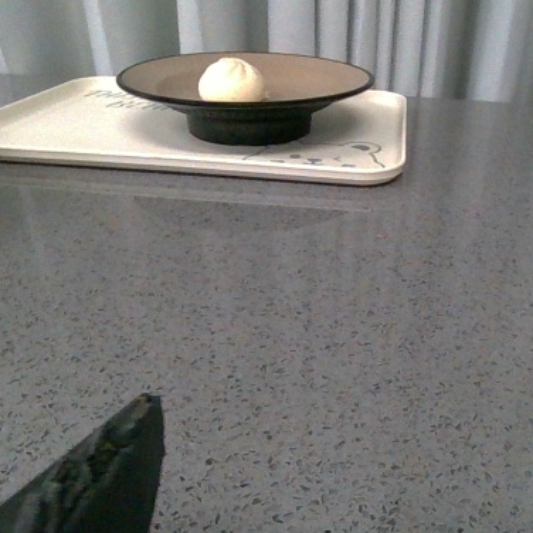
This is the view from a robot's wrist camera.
[request] Does the cream-white bun at (230, 80) appear on the left or right relative to the tool tip?
[reply] left
[request] Quick check: fingertips to the cream-white bun at (230, 80), along the approach axis, how far (m)? Leave out the unit.
[reply] 0.429
